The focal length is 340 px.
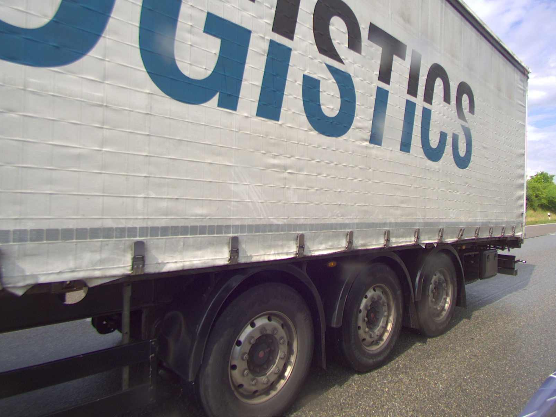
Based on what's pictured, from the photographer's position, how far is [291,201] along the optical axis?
7.72 ft

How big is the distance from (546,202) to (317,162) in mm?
76299

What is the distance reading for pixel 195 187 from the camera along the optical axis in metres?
1.73

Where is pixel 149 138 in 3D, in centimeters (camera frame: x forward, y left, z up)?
(176, 65, 34)

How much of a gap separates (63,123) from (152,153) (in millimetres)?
398

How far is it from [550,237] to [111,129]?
20.5 m

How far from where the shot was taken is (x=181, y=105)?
1785mm

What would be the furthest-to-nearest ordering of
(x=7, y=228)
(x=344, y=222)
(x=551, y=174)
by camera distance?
1. (x=551, y=174)
2. (x=344, y=222)
3. (x=7, y=228)

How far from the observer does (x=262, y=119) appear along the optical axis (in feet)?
7.09

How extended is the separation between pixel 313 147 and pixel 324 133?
155mm

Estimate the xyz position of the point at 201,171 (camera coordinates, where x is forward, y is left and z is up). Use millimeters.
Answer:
(1930, 426, 198)

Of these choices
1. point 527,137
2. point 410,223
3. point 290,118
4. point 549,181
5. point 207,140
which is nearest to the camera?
point 207,140

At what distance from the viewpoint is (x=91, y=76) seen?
5.20ft

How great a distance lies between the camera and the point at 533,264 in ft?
29.0

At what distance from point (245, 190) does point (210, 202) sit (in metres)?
0.24

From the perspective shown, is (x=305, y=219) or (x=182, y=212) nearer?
(x=182, y=212)

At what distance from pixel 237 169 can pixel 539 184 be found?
7350 cm

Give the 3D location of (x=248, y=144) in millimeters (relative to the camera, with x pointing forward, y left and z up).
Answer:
(2060, 173, 371)

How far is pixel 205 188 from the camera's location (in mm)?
1810

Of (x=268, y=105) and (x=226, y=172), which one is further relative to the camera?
(x=268, y=105)

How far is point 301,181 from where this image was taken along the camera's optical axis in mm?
2453

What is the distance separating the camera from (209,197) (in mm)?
1878

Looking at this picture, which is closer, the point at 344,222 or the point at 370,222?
the point at 344,222
